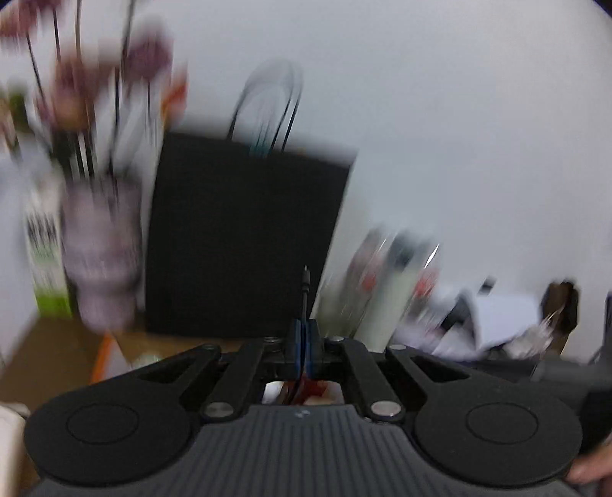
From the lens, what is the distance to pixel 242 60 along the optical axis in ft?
1.178

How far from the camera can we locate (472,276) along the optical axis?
660mm

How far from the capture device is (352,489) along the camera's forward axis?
3.6 centimetres

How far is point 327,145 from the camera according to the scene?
44.9cm

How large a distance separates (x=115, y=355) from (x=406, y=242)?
439 mm

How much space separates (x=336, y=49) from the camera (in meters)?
0.380

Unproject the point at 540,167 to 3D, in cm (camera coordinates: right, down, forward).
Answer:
(68.4, -25.3, 58.1)

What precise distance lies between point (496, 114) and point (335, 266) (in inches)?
20.46

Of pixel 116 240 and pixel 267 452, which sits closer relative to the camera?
pixel 267 452

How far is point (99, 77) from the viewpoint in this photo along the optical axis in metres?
0.181

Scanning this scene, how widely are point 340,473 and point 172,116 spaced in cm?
26.1

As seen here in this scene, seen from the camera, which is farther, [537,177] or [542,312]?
[542,312]

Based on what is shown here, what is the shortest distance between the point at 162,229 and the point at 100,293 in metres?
0.149

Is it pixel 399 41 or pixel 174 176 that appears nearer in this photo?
pixel 174 176

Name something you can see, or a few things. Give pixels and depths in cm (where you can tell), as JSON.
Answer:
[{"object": "black paper bag", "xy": [245, 237], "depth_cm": 37.2}, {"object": "thin black pen-like stick", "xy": [305, 296]}]

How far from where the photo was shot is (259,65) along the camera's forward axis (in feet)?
1.210

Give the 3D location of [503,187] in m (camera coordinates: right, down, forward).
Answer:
(0.500, -0.170, 0.572)

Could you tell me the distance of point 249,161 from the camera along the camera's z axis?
342 mm
